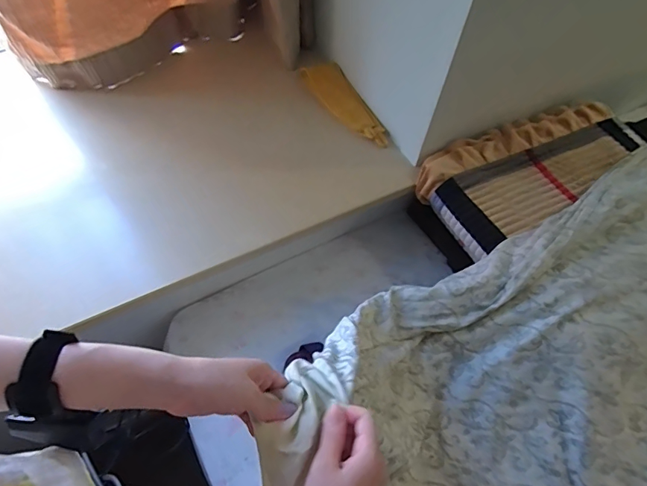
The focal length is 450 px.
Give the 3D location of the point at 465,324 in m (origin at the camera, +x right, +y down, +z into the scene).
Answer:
(0.236, 0.136, 0.743)

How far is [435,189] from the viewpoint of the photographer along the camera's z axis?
88.6 cm

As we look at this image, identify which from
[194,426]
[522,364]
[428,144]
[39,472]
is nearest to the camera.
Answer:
[39,472]

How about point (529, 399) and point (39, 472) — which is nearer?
point (39, 472)

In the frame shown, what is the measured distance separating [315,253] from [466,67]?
461 mm

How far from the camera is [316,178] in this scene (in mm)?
899

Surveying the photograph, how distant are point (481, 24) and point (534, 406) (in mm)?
608

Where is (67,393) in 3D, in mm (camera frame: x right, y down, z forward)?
(-191, 112, 333)

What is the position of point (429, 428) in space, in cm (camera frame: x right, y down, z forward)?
(17.6, 30.8, 74.3)

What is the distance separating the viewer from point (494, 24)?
0.698 metres

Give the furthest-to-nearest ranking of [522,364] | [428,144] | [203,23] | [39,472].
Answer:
[203,23], [428,144], [522,364], [39,472]

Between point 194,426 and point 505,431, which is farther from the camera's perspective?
point 194,426

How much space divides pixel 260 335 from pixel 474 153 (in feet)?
1.834

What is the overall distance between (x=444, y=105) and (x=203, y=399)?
0.658 metres

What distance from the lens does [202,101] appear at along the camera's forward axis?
997 millimetres

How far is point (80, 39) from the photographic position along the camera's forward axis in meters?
0.925

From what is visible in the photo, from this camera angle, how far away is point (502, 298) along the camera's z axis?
736 millimetres

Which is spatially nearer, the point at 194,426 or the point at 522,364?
the point at 522,364

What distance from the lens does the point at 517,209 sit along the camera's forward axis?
0.845 metres

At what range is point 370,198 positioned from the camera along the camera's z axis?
2.884ft

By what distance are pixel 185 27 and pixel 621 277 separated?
3.526 ft

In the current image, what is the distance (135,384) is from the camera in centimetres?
33.8

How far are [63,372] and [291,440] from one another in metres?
0.186
